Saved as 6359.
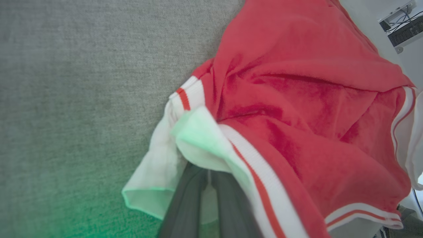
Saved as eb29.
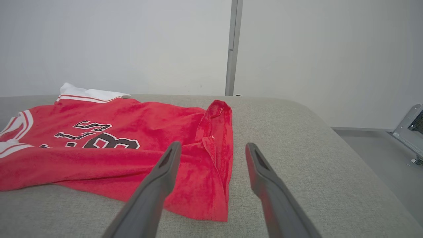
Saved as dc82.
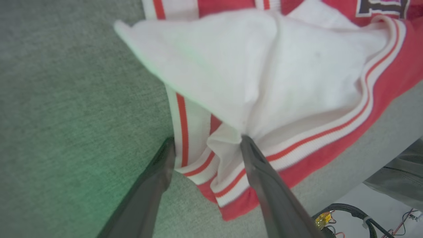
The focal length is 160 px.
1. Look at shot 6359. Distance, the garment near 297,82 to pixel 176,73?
approximately 0.095 metres
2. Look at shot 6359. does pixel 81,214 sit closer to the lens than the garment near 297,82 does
yes
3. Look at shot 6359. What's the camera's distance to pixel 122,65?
approximately 0.087 metres
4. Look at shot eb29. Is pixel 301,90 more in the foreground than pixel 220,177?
no
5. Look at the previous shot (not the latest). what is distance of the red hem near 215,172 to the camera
approximately 0.210 metres
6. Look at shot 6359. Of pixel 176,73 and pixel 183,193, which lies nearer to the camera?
pixel 183,193
